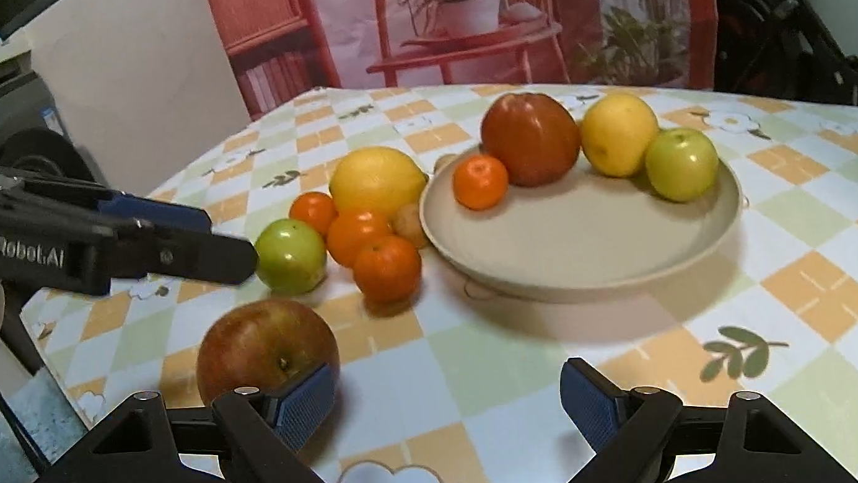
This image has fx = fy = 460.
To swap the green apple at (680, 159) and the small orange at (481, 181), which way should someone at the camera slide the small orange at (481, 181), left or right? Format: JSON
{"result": "right"}
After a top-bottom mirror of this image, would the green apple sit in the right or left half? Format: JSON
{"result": "right"}
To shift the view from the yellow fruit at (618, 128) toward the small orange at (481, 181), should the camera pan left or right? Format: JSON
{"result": "left"}
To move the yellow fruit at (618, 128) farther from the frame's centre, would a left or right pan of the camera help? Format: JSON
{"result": "left"}
